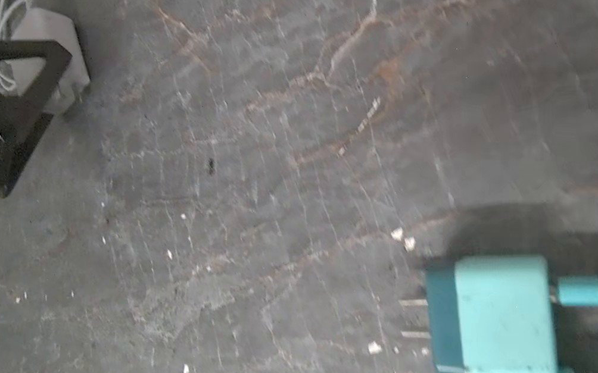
How far back is the spot at pixel [75, 272] relative to the spot at pixel [178, 235], as seen by the camera?
Options: 4.4 cm | 7.1 cm | 11.5 cm
-> 7.1 cm
How far back is the spot at pixel [45, 21] relative to the spot at pixel [351, 15], as seen by the camera?
Options: 13.1 cm | 6.8 cm
-> 13.1 cm
How far back is the spot at pixel [103, 155] relative to the spot at pixel [275, 244], as seen by the camera?
Options: 21.6 cm | 10.0 cm
-> 10.0 cm
What is the distance between the camera and the spot at pixel [357, 242]?
Options: 19.8 cm | 59.2 cm | 34.2 cm
-> 19.8 cm
